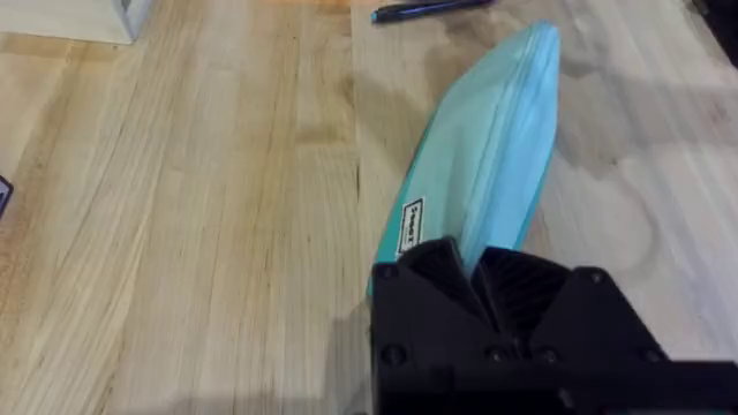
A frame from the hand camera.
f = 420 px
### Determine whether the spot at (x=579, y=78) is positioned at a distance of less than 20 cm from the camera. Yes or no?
No.

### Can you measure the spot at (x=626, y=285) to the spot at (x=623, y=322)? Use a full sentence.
As the crow flies, the spot at (x=626, y=285) to the spot at (x=623, y=322) is 20.9 cm.

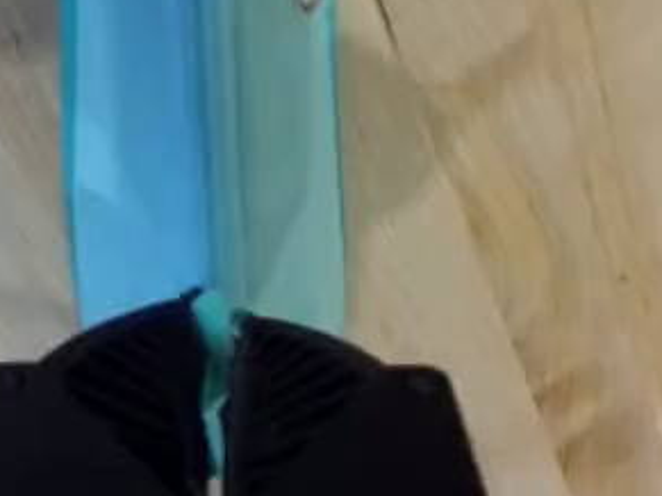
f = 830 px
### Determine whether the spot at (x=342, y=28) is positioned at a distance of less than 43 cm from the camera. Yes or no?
Yes.

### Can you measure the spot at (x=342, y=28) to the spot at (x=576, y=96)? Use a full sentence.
As the crow flies, the spot at (x=342, y=28) to the spot at (x=576, y=96) is 9.3 cm.

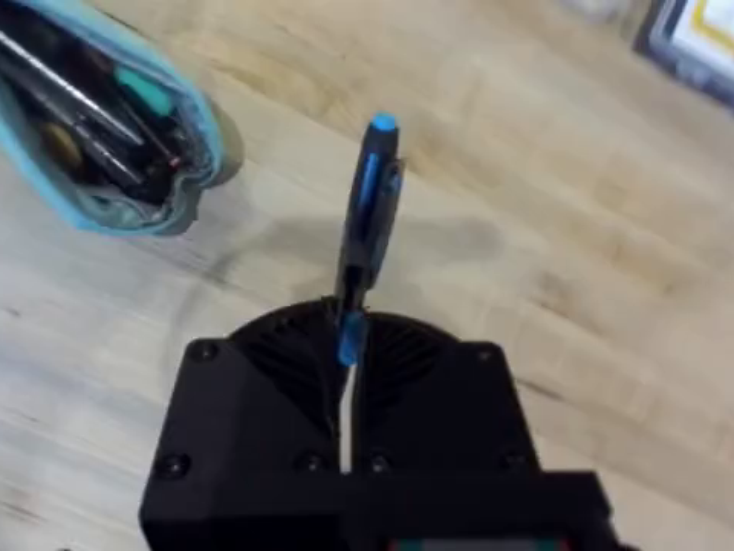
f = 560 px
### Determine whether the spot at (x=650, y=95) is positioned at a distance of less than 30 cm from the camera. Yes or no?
No.

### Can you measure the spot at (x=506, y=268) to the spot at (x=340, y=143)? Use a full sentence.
As the crow flies, the spot at (x=506, y=268) to the spot at (x=340, y=143) is 16.0 cm.

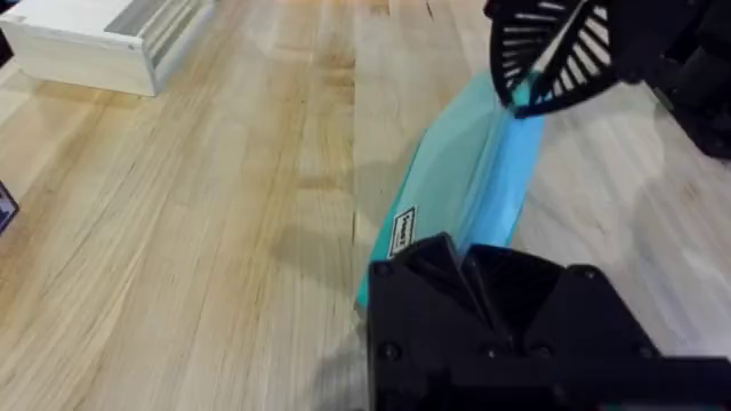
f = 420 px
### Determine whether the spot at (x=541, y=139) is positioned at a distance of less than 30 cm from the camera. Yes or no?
No.

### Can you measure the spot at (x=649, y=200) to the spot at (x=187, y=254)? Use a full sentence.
As the crow flies, the spot at (x=649, y=200) to the spot at (x=187, y=254) is 39.8 cm.

